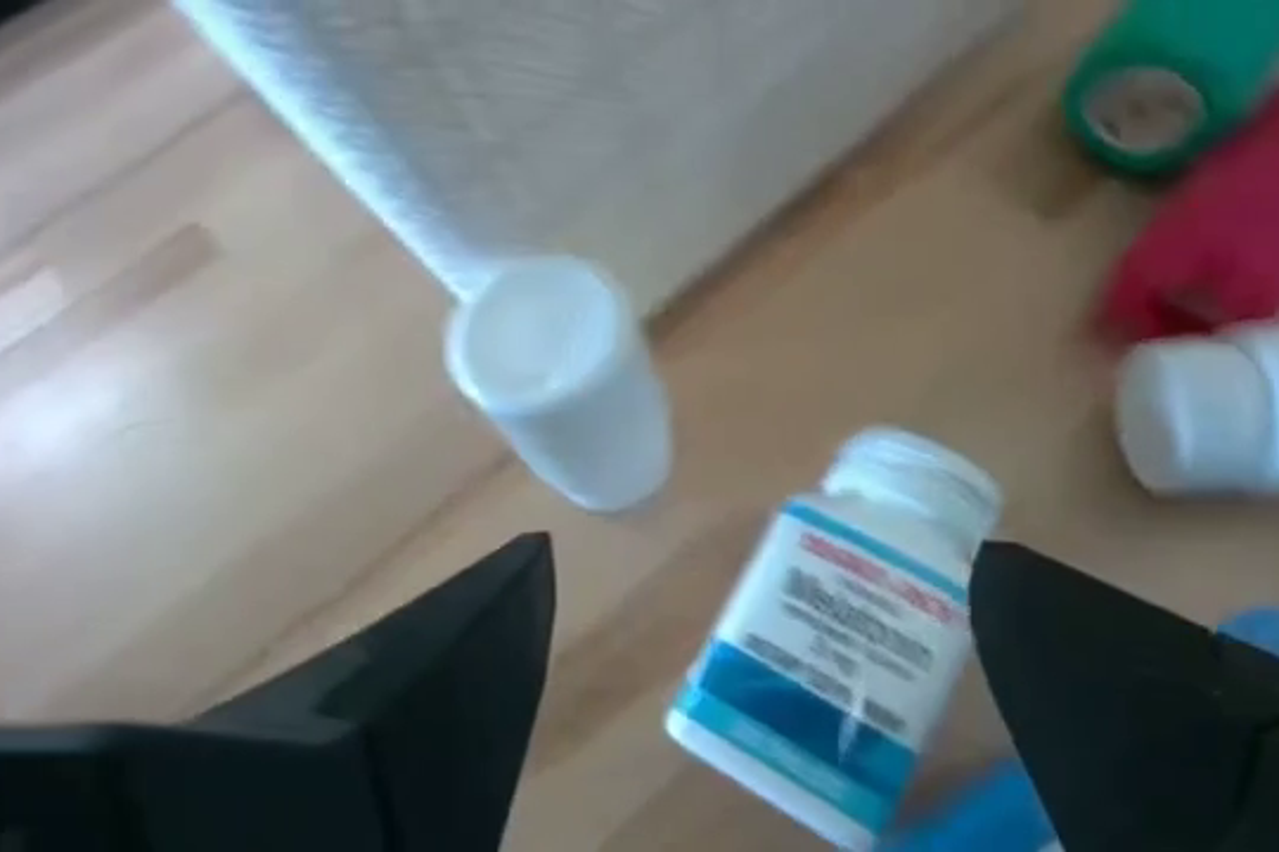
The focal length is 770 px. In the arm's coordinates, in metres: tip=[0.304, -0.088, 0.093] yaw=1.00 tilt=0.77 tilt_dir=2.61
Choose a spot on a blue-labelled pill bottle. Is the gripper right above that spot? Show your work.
Blue-labelled pill bottle: at (842, 628)
Where the gripper would land: (753, 631)
Offset right in the picture ≈ 0.017 m
Offset up in the picture ≈ 0.001 m
Picture right, in the arm's axes = (cos(yaw), sin(yaw)) = (cos(1.00), sin(1.00)) = (0.540, 0.841)
Picture up, in the arm's axes = (-sin(yaw), cos(yaw)) = (-0.841, 0.540)
Move = offset right × picture right + offset up × picture up = 0.017 × (0.540, 0.841) + 0.001 × (-0.841, 0.540) = (0.008, 0.015) m
New position = tip + move = (0.304, -0.088) + (0.008, 0.015) = (0.312, -0.073) m
Distance to move = √(0.008² + 0.015²) = 0.017 m
Lined up (within 0.02 m)? 0.017 < 0.02, so yes
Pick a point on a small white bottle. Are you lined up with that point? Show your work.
Small white bottle: at (557, 379)
Where the gripper would land: (753, 631)
Offset right in the picture ≈ -0.037 m
Offset up in the picture ≈ 0.041 m
Picture right, in the arm's axes = (cos(yaw), sin(yaw)) = (cos(1.00), sin(1.00)) = (0.540, 0.841)
Picture up, in the arm's axes = (-sin(yaw), cos(yaw)) = (-0.841, 0.540)
Move = offset right × picture right + offset up × picture up = -0.037 × (0.540, 0.841) + 0.041 × (-0.841, 0.540) = (-0.054, -0.009) m
New position = tip + move = (0.304, -0.088) + (-0.054, -0.009) = (0.250, -0.097) m
Distance to move = √((-0.054)² + (-0.009)²) = 0.055 m
Lined up (within 0.02 m)? 0.055 ≥ 0.02, so no
